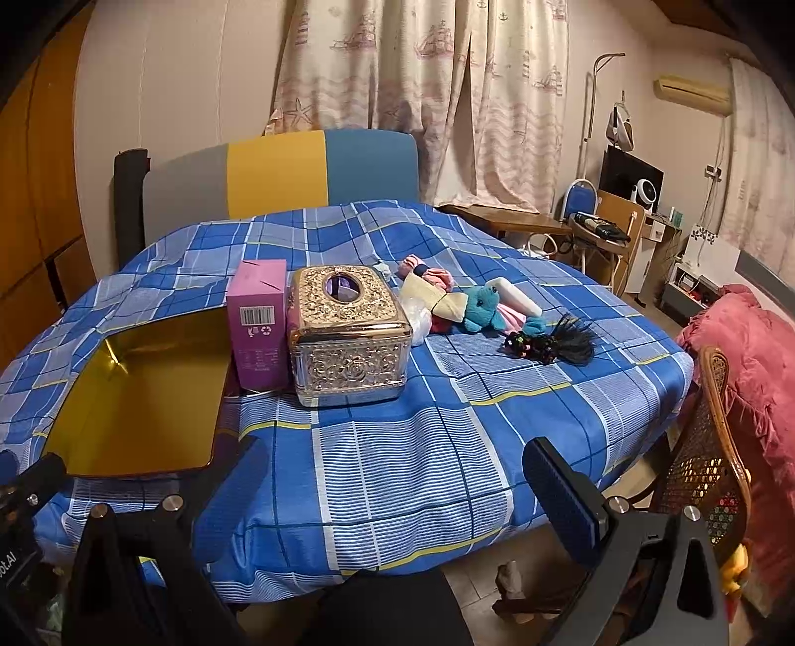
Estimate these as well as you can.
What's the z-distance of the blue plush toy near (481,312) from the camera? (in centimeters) 45.7
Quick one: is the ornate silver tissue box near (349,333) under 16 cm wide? Yes
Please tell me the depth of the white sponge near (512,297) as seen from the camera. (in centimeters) 46.0
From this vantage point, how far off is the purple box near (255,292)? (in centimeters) 26.3
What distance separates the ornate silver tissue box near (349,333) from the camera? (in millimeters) 277
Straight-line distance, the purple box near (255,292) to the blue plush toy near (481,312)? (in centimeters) 32.8
